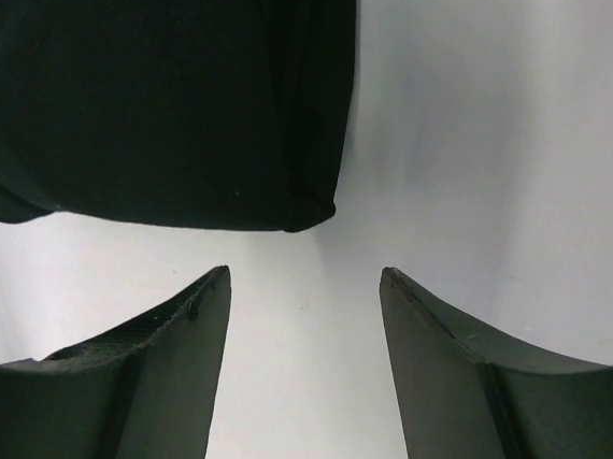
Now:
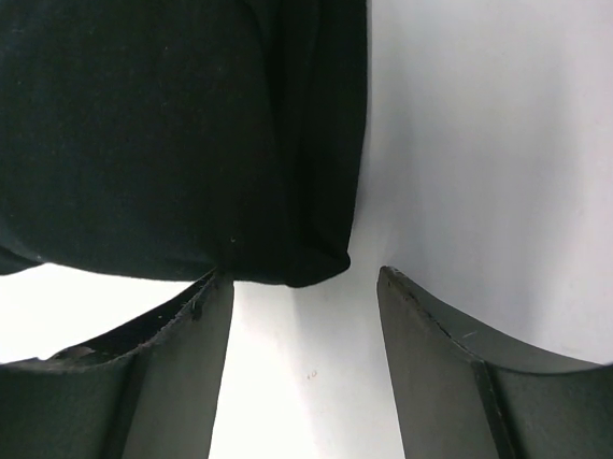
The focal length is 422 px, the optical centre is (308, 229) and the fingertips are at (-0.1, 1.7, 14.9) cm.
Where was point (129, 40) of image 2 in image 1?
[143, 12]
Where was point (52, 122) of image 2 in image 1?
[70, 84]
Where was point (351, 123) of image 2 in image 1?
[341, 85]
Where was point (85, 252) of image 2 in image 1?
[102, 202]
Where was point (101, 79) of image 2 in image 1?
[118, 46]
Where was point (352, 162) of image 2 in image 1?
[339, 123]
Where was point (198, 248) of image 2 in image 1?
[207, 201]
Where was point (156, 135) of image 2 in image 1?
[175, 102]
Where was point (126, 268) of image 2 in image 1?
[140, 216]
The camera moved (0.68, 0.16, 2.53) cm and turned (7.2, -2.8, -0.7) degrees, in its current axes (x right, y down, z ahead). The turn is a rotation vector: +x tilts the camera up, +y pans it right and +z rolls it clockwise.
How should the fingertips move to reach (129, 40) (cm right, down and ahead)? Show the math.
In image 1: (143, 12)
Lens distortion: small
Without the rotation = (143, 12) rotated by (-7.2, 2.8, 0.7) degrees = (177, 77)
Shift in x = 177 - 129 = 48 px
Pixels from centre = 177 - 308 = -131 px
Depth = (focal length × move right - pixels from centre × move ahead) / shift = (422 × 0.68 - (-131) × 2.53) / 48 = (286.96 - (-331.43)) / 48 = 618.39 / 48 = 12.9 cm
Right of the camera = (x - centre x) × depth / focal length = (129 - 308) × 12.9 / 422 = -5.5 cm
Down from the camera = (y - centre y) × depth / focal length = (40 - 229) × 12.9 / 422 = -5.8 cm
From the fingertips = (right, down, depth) - fingertips = (-5.5, -5.8, 12.9) - (-0.1, 1.7, 14.9) = (-5.4, -7.5, -2.0) cm
Is that point where the fingertips would close? no
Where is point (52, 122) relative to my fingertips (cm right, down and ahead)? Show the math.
In image 1: (70, 84)
Lens distortion: small
Without the rotation = (70, 84) rotated by (-7.2, 2.8, 0.7) degrees = (105, 141)
Shift in x = 105 - 52 = 53 px
Pixels from centre = 105 - 308 = -203 px
Depth = (focal length × move right - pixels from centre × move ahead) / shift = (422 × 0.68 - (-203) × 2.53) / 53 = (286.96 - (-513.59)) / 53 = 800.55 / 53 = 15.1 cm
Right of the camera ≈ -9.3 cm
Down from the camera ≈ -3.9 cm
From the fingertips = (right, down, depth) - fingertips = (-9.3, -3.9, 15.1) - (-0.1, 1.7, 14.9) = (-9.2, -5.6, 0.2) cm
Is that point where the fingertips would close? no
